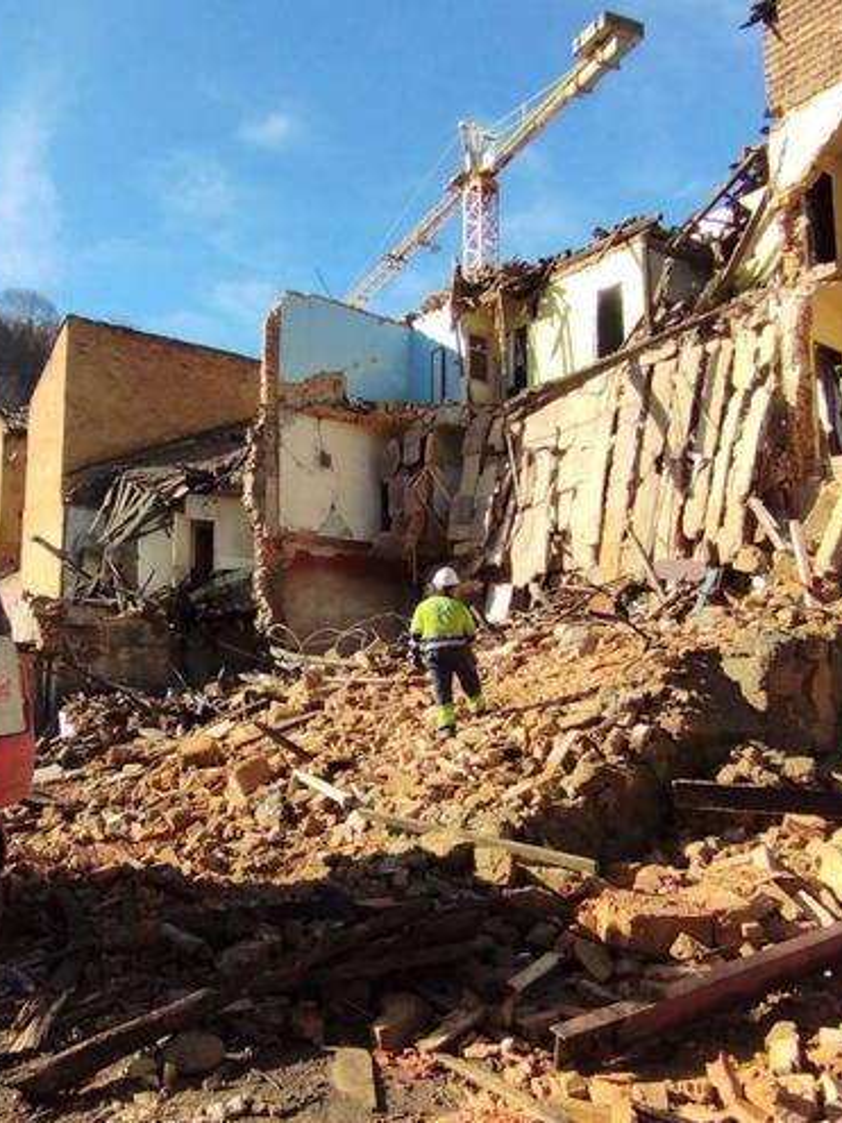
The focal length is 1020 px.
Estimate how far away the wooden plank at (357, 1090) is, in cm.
427.7
